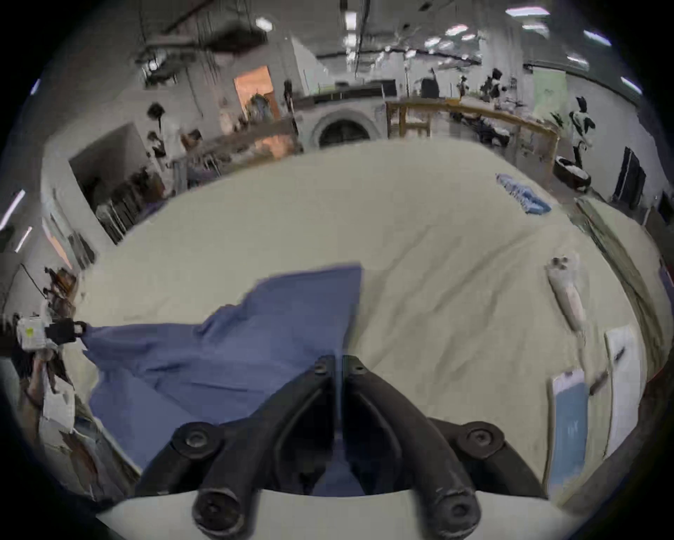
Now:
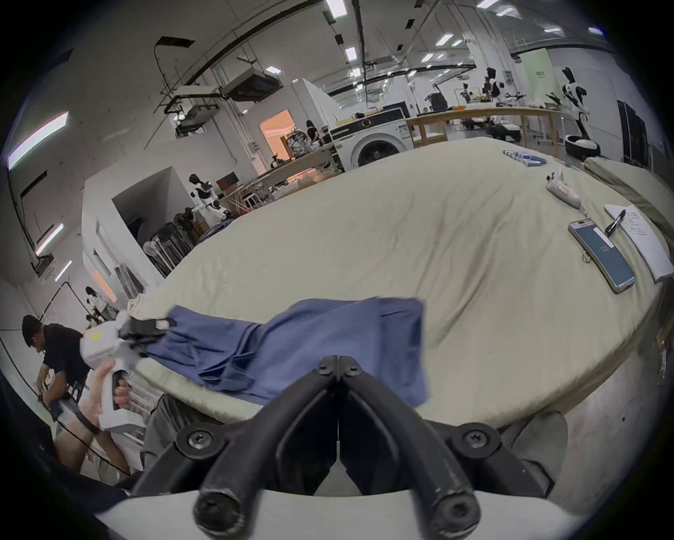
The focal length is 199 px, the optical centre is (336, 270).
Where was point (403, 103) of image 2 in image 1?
[393, 81]
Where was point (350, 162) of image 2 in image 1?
[310, 140]
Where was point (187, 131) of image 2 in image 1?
[156, 81]
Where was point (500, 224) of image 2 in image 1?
[452, 363]
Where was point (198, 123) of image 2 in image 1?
[170, 73]
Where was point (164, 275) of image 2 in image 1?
[116, 242]
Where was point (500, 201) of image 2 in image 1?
[472, 296]
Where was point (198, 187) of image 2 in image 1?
[155, 145]
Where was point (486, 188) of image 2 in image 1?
[459, 256]
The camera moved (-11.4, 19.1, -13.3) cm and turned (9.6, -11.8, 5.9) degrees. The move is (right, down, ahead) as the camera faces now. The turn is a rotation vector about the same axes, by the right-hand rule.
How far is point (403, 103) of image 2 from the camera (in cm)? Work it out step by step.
Same point in image 1: (393, 81)
Lens distortion: too large to triangulate
Estimated depth: about 548.1 cm
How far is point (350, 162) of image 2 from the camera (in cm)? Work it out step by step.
Same point in image 1: (310, 140)
Lens distortion: too large to triangulate
Estimated depth: about 145.0 cm
